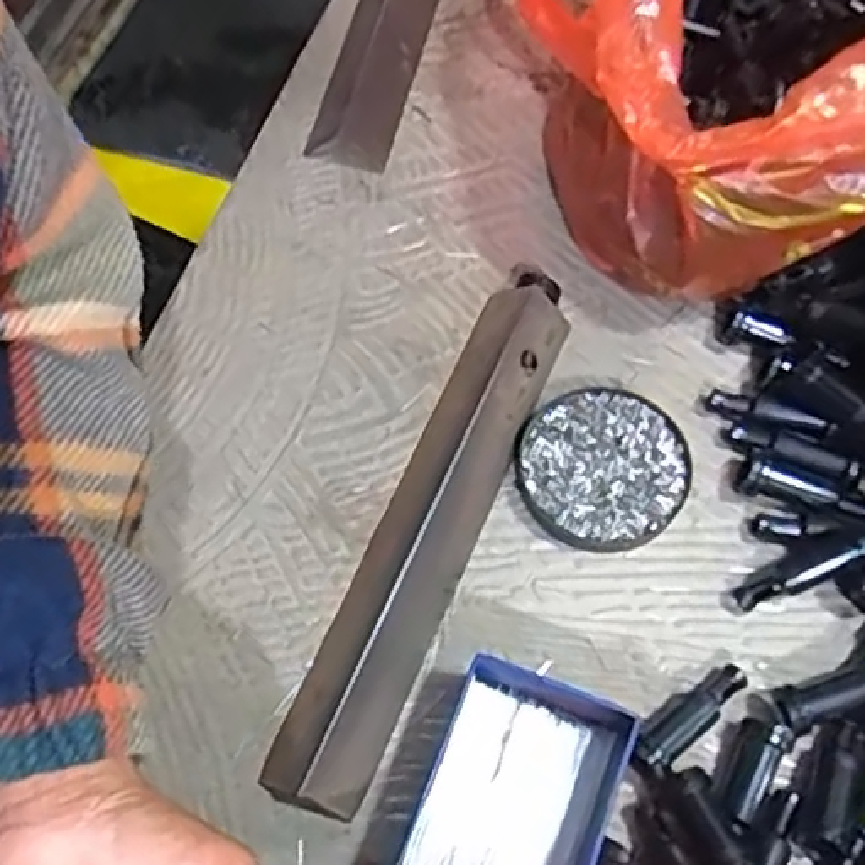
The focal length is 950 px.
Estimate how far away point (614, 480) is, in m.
0.47
